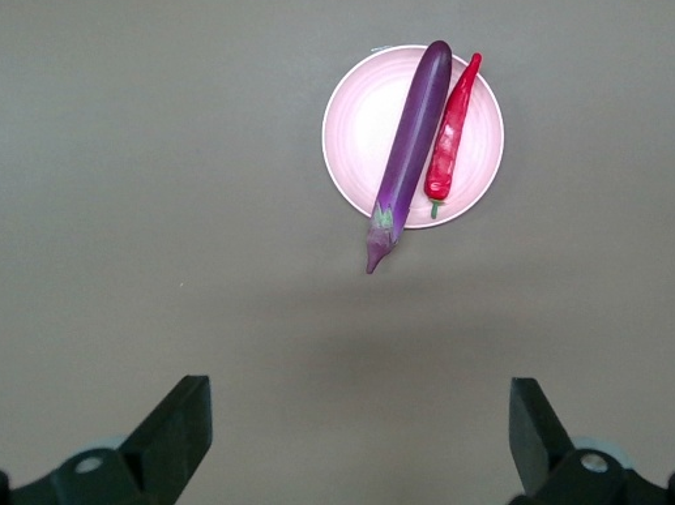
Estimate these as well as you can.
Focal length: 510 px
(1) How far off is the pale pink plate from whoever took this picture? A rough figure will do.
Solution: 574 mm
(2) camera to the red chili pepper distance pls
A rough figure will do.
Solution: 547 mm
(3) What's the actual width across the purple eggplant? A rough figure will do.
Solution: 38 mm
(4) From end to end, how long is the purple eggplant? A rough figure will do.
Solution: 258 mm
(5) Range to the purple eggplant? A rough figure will do.
Solution: 522 mm
